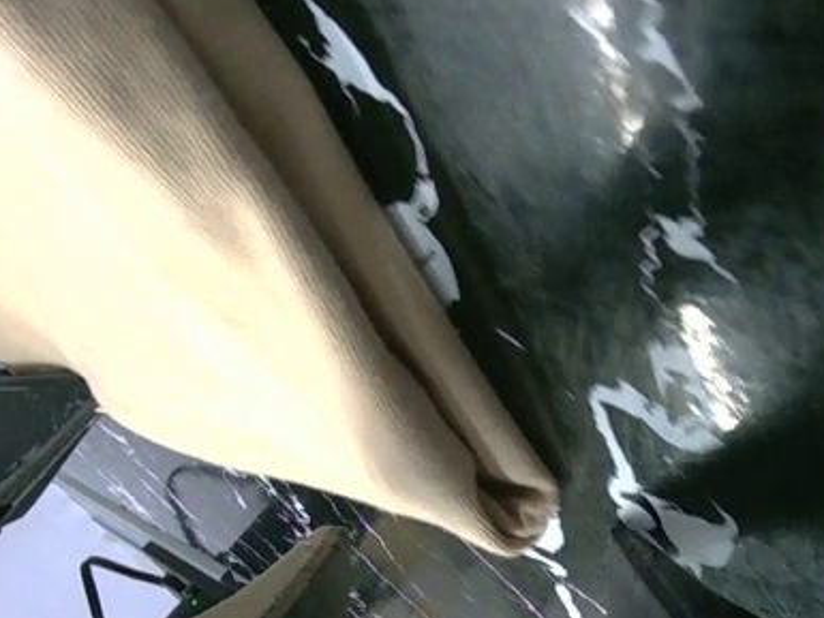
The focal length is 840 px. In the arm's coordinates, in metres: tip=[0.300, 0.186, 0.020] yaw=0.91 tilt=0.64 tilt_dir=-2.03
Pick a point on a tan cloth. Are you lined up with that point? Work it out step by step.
Tan cloth: at (56, 118)
Going straight down, the gripper lands at: (481, 538)
Gap right in the image ≈ -0.049 m
Gap up in the image ≈ 0.076 m
Image right, in the arm's axes = (cos(yaw), sin(yaw)) = (cos(0.91), sin(0.91)) = (0.614, 0.790)
Image up, in the arm's axes = (-sin(yaw), cos(yaw)) = (-0.790, 0.614)
Move = gap right · image right + gap up · image up = -0.049 · (0.614, 0.790) + 0.076 · (-0.790, 0.614) = (-0.090, 0.008) m
Goal = tip + move = (0.300, 0.186) + (-0.090, 0.008) = (0.210, 0.194) m
Length of the move = √((-0.090)² + 0.008²) = 0.090 m
Lined up (within 0.02 m)? 0.090 ≥ 0.02, so no
